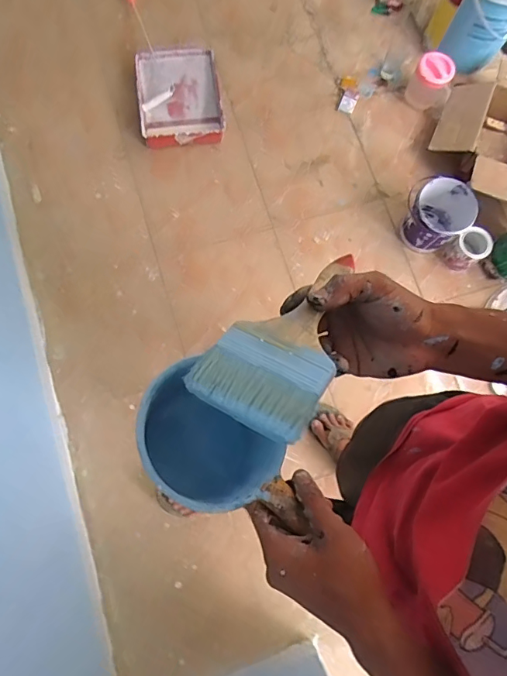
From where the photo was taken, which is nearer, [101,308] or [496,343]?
[496,343]

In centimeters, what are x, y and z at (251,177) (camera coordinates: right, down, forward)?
(-0.7, -54.8, 157.9)

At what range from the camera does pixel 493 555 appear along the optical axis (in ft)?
1.095

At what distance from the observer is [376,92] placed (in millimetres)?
1674

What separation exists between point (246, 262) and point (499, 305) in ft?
2.704

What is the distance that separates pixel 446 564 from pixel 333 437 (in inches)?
37.25

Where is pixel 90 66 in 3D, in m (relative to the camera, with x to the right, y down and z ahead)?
(-0.577, -0.962, 1.623)

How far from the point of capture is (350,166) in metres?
1.634

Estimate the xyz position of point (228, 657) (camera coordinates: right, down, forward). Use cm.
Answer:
(-6.6, 83.1, 122.4)

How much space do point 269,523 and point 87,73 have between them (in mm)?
1733

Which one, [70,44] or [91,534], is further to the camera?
[70,44]

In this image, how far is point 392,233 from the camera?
158.2 centimetres

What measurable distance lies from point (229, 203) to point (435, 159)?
0.702 m

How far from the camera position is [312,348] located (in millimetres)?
369

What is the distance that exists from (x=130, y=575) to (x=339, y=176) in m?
1.404

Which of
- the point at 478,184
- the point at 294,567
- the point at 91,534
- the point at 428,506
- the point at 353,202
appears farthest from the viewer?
the point at 353,202

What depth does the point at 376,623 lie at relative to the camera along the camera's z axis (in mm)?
360

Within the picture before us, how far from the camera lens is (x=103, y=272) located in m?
1.476

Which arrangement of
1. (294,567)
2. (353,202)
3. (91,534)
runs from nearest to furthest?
1. (294,567)
2. (91,534)
3. (353,202)

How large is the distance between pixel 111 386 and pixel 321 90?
1297 millimetres

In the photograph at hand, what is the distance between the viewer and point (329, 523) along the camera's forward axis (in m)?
0.389

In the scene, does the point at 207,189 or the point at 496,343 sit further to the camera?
the point at 207,189

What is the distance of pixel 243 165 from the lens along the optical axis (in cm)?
158.4
